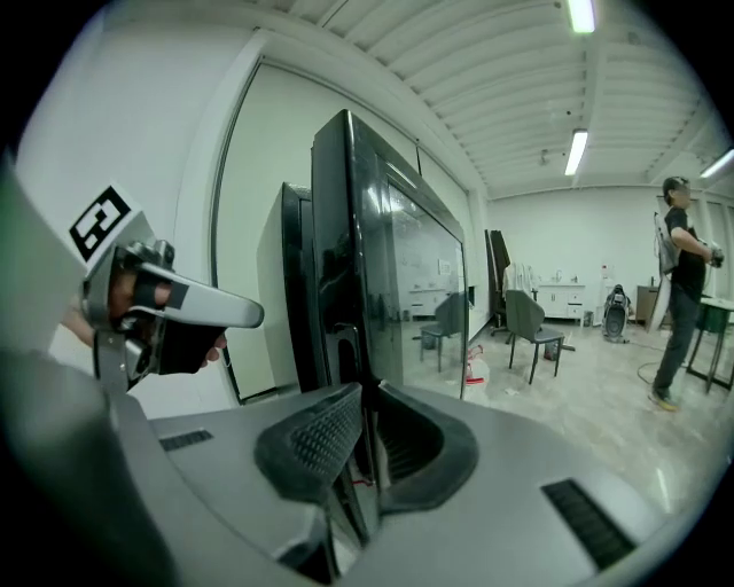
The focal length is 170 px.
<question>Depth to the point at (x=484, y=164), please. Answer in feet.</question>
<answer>7.7 ft</answer>
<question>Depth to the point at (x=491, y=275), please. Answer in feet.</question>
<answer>9.5 ft</answer>
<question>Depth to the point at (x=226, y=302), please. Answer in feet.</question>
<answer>0.4 ft</answer>
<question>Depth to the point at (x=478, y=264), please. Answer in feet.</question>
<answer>9.8 ft</answer>
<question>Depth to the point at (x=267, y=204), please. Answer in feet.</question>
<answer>2.4 ft</answer>
